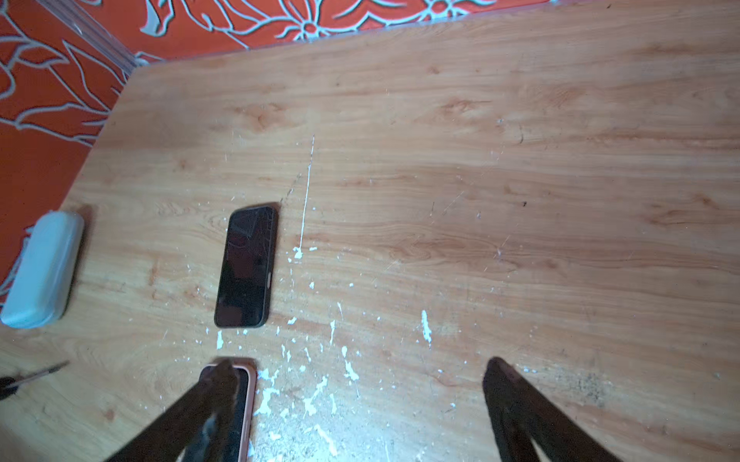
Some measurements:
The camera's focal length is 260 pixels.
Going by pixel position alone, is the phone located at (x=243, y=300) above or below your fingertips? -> In the camera image, the phone located at (x=243, y=300) is above the fingertips.
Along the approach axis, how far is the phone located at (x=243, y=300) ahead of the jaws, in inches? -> Something like 7.4 in.
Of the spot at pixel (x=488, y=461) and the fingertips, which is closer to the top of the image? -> The fingertips are nearer the top of the image than the spot at pixel (x=488, y=461).
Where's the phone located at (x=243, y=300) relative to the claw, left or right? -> Left.
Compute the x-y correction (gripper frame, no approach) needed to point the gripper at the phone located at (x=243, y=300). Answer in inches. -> You'd move 6.0 in left and 5.4 in down.
